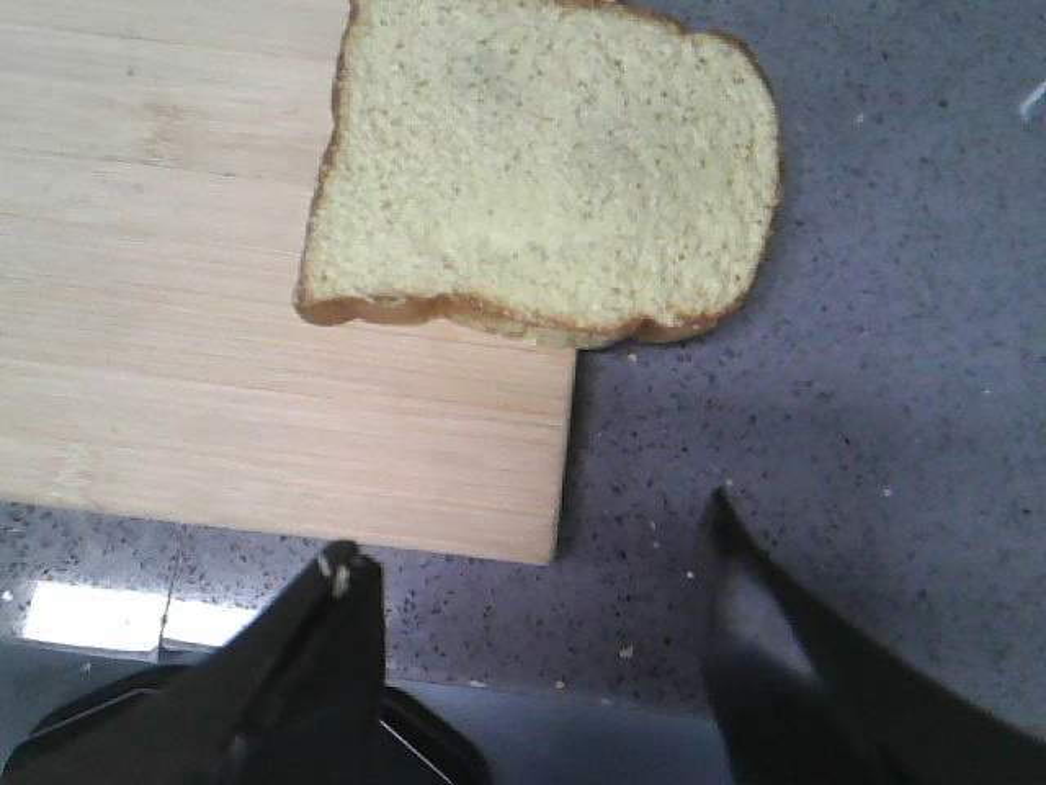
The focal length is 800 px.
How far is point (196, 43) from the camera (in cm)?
27.3
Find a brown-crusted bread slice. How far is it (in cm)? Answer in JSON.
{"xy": [549, 170], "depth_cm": 24.6}
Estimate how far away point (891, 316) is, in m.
0.274
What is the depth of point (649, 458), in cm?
26.1
